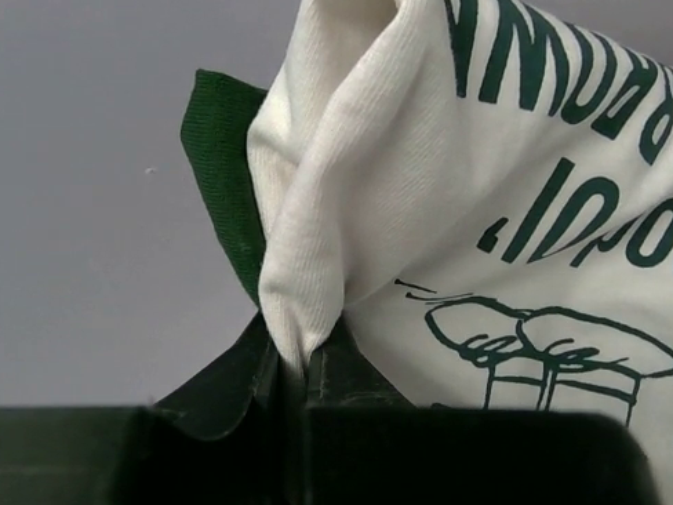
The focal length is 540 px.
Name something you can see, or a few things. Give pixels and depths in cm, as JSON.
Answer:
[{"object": "white t-shirt", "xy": [542, 210], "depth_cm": 16.6}]

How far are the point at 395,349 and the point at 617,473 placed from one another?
12.7cm

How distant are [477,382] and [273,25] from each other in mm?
175

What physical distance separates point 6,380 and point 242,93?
0.185m

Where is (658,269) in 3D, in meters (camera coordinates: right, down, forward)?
(0.111, 0.006, 0.188)

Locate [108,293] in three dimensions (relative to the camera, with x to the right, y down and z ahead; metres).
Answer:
(-0.104, 0.019, 0.243)

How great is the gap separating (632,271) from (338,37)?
0.135 m

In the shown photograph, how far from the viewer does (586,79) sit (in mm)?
154

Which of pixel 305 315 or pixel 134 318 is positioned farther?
pixel 134 318

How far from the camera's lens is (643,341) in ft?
0.626

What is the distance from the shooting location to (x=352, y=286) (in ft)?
0.438

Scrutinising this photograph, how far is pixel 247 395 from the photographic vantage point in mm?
84

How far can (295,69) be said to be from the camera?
0.371ft

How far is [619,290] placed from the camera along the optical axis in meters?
0.188

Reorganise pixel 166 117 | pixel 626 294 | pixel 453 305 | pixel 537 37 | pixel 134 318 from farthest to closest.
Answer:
pixel 134 318 → pixel 166 117 → pixel 626 294 → pixel 453 305 → pixel 537 37

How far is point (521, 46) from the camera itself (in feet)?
0.466

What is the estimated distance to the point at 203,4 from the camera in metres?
0.220

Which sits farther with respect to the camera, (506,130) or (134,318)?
(134,318)
